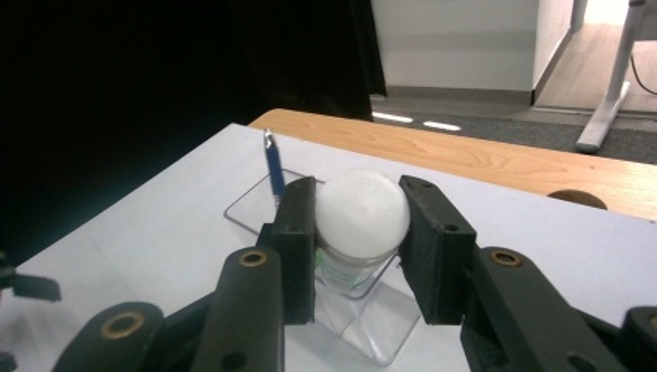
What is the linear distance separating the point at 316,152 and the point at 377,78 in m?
1.585

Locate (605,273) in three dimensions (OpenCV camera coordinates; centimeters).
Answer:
(19.9, 6.3, 23.9)

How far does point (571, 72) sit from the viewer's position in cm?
162.5

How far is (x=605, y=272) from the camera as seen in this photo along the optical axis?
9.45 inches

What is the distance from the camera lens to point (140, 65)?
39.50 inches

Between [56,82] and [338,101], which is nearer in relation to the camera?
[56,82]

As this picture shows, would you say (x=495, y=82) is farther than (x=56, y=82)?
Yes

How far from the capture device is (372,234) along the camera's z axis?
3.49 inches

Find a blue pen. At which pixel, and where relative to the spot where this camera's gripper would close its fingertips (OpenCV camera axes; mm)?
(275,172), offset (-51, -17, 155)

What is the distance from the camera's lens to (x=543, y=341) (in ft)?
0.163

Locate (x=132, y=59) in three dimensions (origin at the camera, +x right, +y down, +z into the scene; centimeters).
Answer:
(-57.5, -37.1, 98.5)

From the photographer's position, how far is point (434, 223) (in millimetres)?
78

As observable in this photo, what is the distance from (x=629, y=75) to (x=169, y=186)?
1892 millimetres

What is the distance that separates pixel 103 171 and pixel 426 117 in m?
1.410

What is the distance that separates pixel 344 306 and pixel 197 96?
3.739 feet

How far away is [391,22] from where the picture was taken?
1.682 m

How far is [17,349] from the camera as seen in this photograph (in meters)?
0.343

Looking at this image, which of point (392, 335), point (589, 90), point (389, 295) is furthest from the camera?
point (589, 90)
